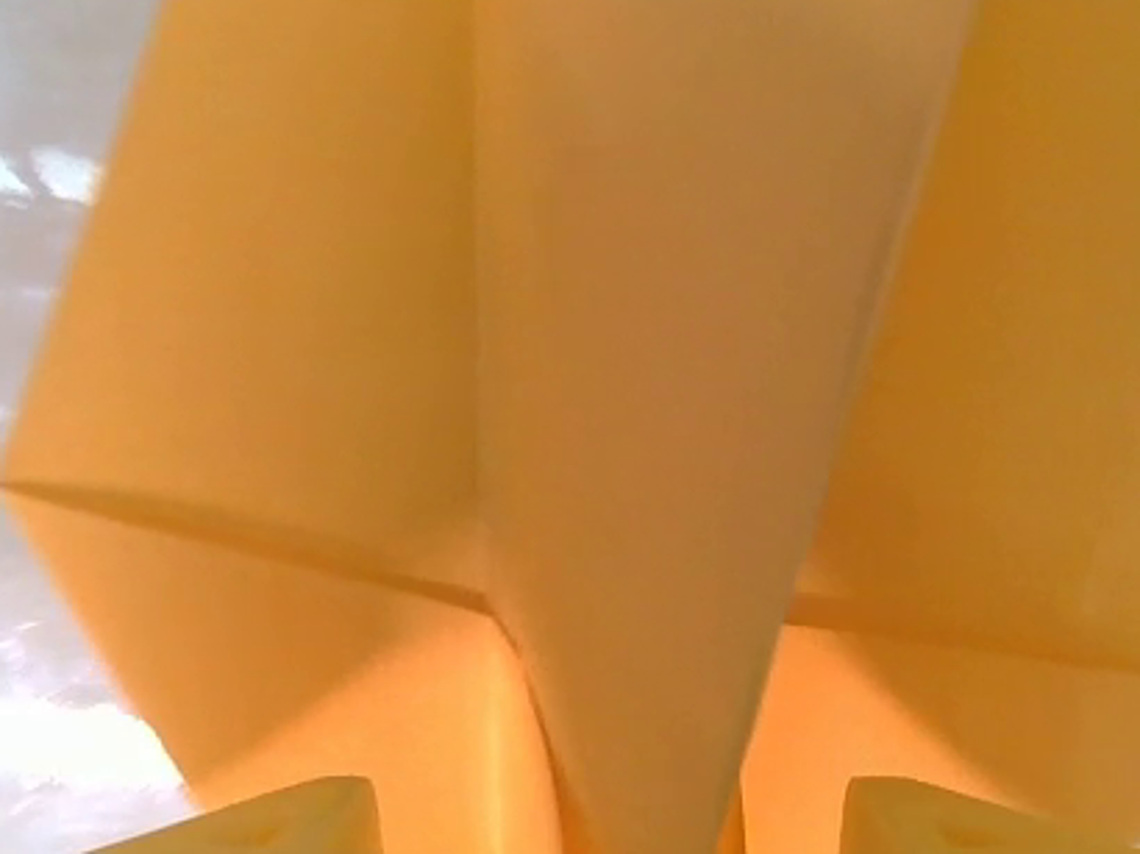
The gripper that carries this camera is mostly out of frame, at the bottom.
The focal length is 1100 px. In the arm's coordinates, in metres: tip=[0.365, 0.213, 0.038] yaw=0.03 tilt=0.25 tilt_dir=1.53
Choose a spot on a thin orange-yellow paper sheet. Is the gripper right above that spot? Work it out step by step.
Thin orange-yellow paper sheet: at (474, 340)
Going straight down, the gripper lands at: (607, 698)
Error right in the image ≈ -0.014 m
Error up in the image ≈ 0.038 m
Image right, in the arm's axes = (cos(yaw), sin(yaw)) = (cos(0.03), sin(0.03)) = (1.000, 0.030)
Image up, in the arm's axes = (-sin(yaw), cos(yaw)) = (-0.030, 1.000)
Move = error right × image right + error up × image up = -0.014 × (1.000, 0.030) + 0.038 × (-0.030, 1.000) = (-0.015, 0.038) m
Target = tip + move = (0.365, 0.213) + (-0.015, 0.038) = (0.350, 0.251) m
Distance to move = √((-0.015)² + 0.038²) = 0.041 m
Lined up (within 0.02 m)? 0.041 ≥ 0.02, so no
